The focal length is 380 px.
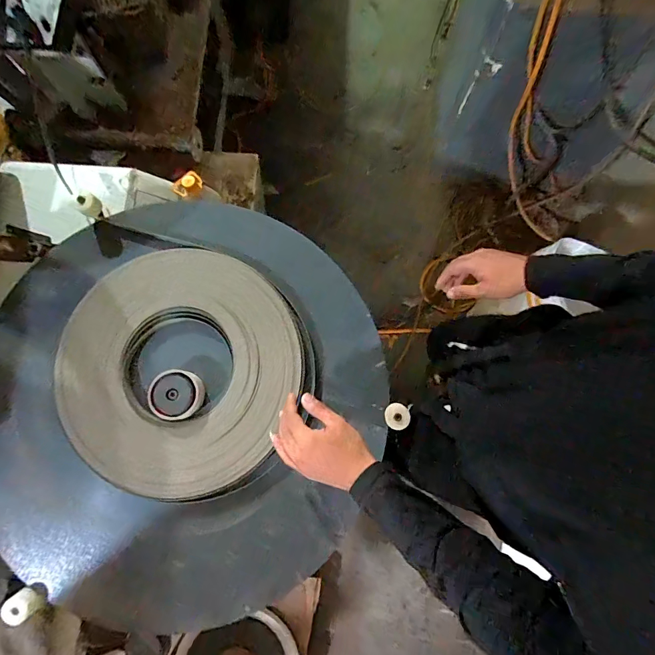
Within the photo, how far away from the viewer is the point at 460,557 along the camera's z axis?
462 millimetres

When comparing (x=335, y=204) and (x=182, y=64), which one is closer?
(x=182, y=64)

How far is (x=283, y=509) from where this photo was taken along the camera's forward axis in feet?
2.097

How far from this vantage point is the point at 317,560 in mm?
622

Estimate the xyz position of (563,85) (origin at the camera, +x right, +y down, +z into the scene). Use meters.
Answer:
(0.684, -0.703, 1.110)

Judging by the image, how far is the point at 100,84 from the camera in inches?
39.69

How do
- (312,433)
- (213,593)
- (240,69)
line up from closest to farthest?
1. (312,433)
2. (213,593)
3. (240,69)

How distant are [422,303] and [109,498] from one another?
126.7 centimetres

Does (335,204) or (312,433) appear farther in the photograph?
(335,204)

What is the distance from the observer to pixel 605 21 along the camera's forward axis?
3.077ft

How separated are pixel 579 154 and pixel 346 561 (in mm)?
1684

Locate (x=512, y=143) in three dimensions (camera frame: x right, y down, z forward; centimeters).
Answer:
(63.7, -63.5, 131.7)

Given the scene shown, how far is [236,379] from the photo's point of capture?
651 millimetres

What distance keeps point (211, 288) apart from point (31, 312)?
0.346 meters

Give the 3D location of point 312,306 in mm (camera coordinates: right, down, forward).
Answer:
(-28, -39, 708)

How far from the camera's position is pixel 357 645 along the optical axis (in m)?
1.413

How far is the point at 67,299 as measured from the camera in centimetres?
71.5

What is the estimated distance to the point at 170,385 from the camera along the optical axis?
641 mm

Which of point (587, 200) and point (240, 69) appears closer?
point (587, 200)

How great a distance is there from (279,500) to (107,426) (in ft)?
1.017

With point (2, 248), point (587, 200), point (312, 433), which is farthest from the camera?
point (587, 200)

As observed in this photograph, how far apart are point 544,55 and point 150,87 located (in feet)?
3.525

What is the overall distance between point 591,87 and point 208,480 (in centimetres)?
142.7
